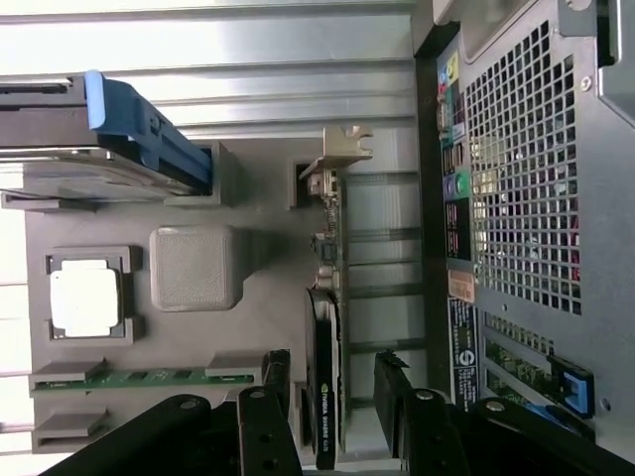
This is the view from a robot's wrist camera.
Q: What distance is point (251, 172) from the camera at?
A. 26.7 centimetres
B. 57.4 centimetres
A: A
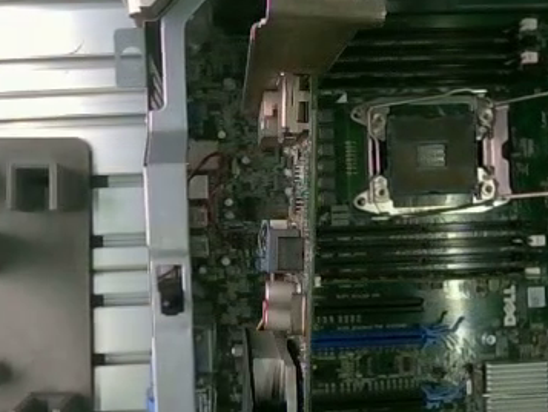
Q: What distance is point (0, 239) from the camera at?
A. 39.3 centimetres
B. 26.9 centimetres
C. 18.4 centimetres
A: A
